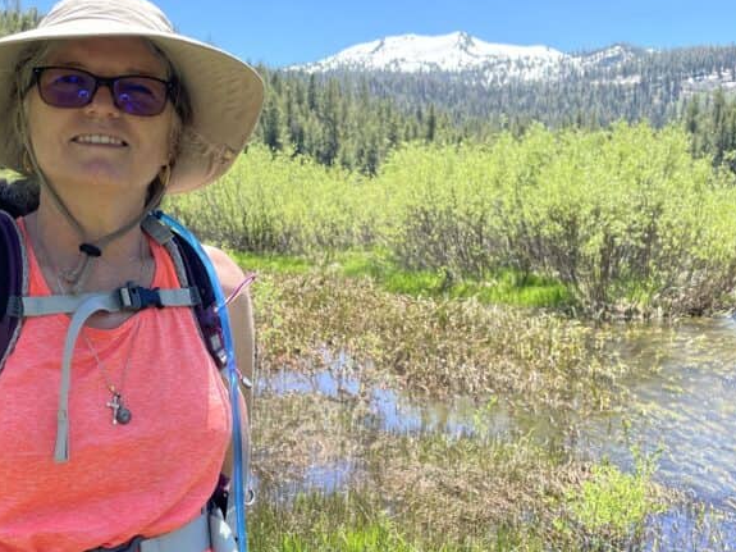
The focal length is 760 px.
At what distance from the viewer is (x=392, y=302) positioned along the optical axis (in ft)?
53.8

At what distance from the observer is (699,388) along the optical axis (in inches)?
456

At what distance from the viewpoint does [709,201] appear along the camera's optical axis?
16.7 metres

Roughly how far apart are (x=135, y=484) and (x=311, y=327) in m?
12.7

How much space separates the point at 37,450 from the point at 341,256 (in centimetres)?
2715

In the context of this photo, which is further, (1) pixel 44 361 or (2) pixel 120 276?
(2) pixel 120 276

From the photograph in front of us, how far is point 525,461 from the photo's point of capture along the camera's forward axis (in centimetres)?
780

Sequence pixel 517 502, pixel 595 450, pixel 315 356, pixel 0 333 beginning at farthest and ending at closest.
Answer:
pixel 315 356
pixel 595 450
pixel 517 502
pixel 0 333

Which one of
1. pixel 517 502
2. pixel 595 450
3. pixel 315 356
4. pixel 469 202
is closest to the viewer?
pixel 517 502

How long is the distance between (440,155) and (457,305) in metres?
8.59

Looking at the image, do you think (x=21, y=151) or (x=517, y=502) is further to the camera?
(x=517, y=502)

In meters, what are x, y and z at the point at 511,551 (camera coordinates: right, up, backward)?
(1.03, -1.99, -5.53)

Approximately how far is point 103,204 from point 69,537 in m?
0.66

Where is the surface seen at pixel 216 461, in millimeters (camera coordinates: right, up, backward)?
(-322, -395, -1608)

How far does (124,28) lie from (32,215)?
1.41 feet

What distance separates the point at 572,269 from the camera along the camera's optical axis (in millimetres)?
17422

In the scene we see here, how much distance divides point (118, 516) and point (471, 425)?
8531mm

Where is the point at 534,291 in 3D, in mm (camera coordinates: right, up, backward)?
(4077, -372, -18739)

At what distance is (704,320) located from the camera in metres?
17.2

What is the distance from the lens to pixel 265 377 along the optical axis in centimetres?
1165

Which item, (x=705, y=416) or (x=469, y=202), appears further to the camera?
(x=469, y=202)

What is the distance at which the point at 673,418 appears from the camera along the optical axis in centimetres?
1017

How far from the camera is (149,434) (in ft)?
4.71
